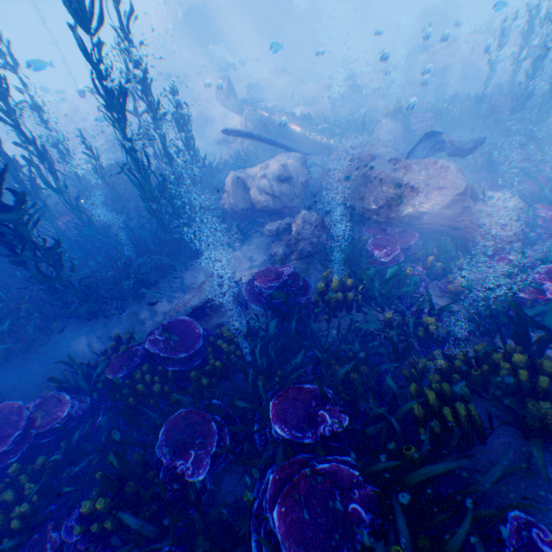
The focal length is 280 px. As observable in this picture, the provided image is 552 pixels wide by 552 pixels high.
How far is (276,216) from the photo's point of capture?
1012 cm

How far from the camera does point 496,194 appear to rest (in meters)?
9.95

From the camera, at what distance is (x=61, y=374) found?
6.59 metres

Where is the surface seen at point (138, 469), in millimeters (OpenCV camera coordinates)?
(-2169, 3053, 4352)

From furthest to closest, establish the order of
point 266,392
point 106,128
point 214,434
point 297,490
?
point 106,128
point 266,392
point 214,434
point 297,490

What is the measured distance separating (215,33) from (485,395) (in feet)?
121

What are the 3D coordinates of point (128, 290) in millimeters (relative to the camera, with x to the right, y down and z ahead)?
(-4279, 414, 8031)

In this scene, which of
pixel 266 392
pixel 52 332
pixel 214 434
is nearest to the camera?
pixel 214 434

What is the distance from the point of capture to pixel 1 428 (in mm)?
4902

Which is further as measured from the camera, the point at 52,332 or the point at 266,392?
the point at 52,332

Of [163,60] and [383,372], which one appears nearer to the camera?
[383,372]

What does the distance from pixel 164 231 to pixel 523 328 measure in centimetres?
883

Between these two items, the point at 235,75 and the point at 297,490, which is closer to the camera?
the point at 297,490

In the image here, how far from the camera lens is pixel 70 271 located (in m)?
6.38

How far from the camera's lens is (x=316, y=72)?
29.6 metres

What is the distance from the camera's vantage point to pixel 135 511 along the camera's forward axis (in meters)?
3.95

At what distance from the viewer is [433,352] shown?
15.1ft

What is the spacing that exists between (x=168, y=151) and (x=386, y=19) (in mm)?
52351

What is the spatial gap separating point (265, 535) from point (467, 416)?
111 inches

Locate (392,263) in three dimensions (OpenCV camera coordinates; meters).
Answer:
(3.12, -0.34, 7.43)

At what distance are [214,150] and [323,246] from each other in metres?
19.7

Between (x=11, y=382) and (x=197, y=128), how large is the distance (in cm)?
2359

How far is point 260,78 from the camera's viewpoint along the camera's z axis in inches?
1066
